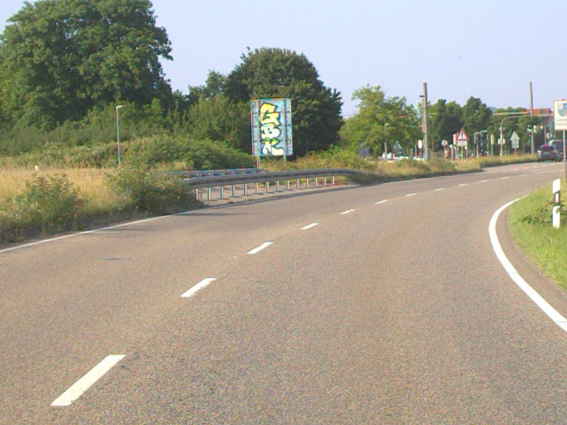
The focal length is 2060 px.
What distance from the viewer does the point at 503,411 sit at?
12.0m

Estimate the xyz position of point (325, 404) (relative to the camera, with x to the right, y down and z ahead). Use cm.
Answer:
(26, 115, 1239)

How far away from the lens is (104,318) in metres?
18.2

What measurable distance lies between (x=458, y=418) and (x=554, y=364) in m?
3.07

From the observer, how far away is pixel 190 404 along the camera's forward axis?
12.4 meters

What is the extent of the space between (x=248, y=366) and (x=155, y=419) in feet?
9.94

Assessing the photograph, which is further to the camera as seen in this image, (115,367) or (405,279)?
(405,279)

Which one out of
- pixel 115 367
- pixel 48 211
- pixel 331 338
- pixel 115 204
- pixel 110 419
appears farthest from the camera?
pixel 115 204

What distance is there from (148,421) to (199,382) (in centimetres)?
189

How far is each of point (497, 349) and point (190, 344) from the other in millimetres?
2357

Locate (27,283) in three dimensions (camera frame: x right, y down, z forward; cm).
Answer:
(-278, 76, 2256)

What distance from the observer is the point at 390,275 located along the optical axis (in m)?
24.5

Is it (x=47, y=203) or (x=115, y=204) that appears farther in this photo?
(x=115, y=204)

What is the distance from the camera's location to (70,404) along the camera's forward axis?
12187mm

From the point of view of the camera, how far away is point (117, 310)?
62.5 feet

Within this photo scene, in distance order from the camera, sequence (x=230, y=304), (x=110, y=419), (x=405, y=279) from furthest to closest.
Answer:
1. (x=405, y=279)
2. (x=230, y=304)
3. (x=110, y=419)

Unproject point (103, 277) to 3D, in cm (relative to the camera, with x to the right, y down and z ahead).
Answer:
(-209, 75, 2396)

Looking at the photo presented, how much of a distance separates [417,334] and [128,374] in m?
3.79

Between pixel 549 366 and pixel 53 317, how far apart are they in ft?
17.4

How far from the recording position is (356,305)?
19.9 meters

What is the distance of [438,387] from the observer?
13.2m

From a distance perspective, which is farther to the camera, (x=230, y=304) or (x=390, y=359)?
(x=230, y=304)

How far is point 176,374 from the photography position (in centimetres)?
1382
